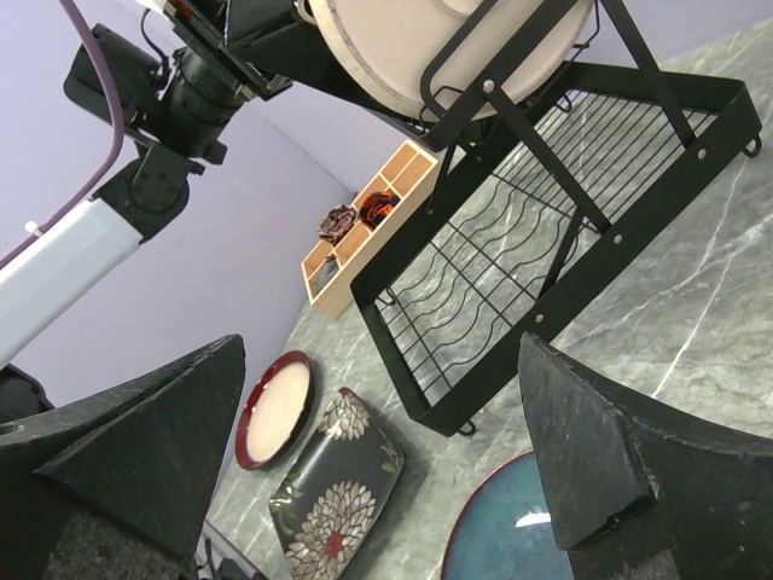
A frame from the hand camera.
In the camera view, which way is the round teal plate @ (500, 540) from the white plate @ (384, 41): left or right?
Right.

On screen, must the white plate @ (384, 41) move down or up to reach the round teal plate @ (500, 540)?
Down.

